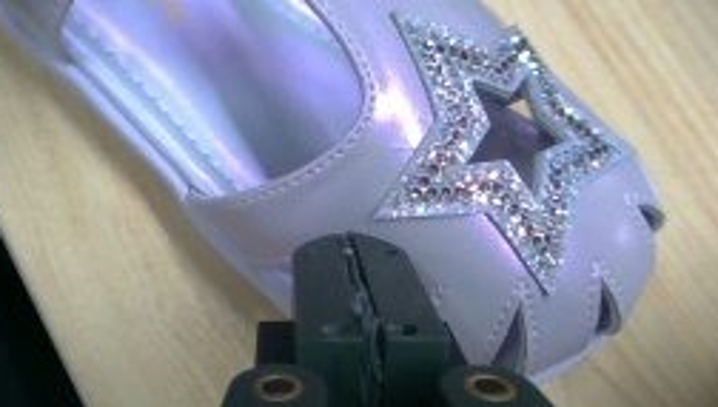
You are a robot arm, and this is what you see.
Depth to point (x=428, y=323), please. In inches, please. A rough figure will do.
3 inches

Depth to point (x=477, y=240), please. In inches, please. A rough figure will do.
4 inches

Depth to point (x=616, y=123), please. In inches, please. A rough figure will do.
7 inches

